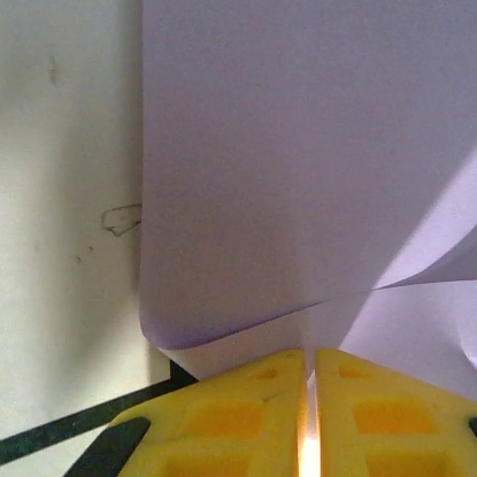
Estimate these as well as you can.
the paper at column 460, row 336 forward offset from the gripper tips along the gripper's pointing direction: 1.0 inches
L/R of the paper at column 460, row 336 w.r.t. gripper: Right
